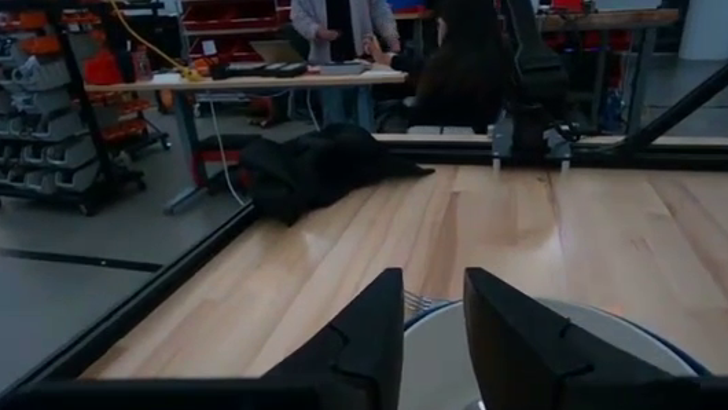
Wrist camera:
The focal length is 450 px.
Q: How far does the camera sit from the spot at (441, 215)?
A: Around 0.587 m
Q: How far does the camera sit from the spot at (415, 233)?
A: Around 0.549 m
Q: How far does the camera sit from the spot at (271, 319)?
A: Around 0.421 m
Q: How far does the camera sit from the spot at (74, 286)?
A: Around 2.156 m
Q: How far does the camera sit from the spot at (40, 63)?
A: Around 2.715 m
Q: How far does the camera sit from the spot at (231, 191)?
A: Around 3.050 m
